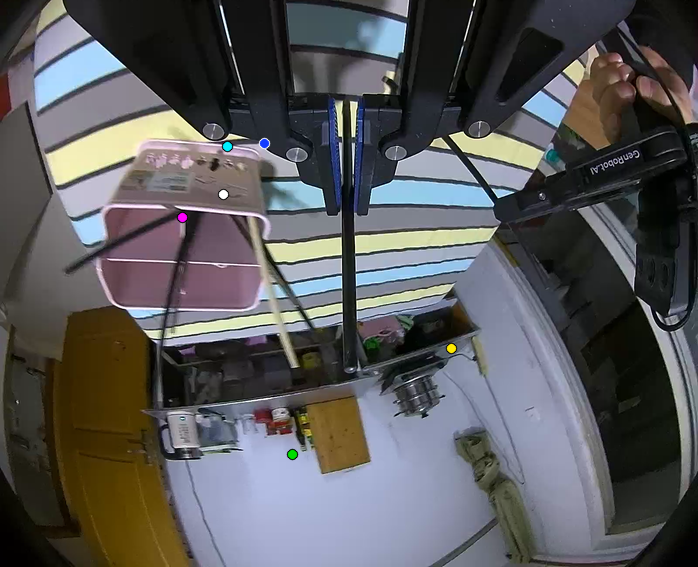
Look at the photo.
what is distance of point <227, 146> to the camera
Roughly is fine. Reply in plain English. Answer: 24 cm.
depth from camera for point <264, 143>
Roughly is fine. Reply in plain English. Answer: 7 cm from the camera.
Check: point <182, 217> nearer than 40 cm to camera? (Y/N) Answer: Y
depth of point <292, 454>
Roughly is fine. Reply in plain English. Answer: Roughly 129 cm.
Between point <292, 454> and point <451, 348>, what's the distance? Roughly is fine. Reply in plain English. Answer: roughly 112 cm
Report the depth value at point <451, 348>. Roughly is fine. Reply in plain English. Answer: About 144 cm.
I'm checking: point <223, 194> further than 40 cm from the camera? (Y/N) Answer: N
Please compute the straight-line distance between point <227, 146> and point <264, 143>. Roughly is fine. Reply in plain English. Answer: I get 22 cm.
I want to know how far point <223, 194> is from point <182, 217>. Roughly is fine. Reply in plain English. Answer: roughly 4 cm
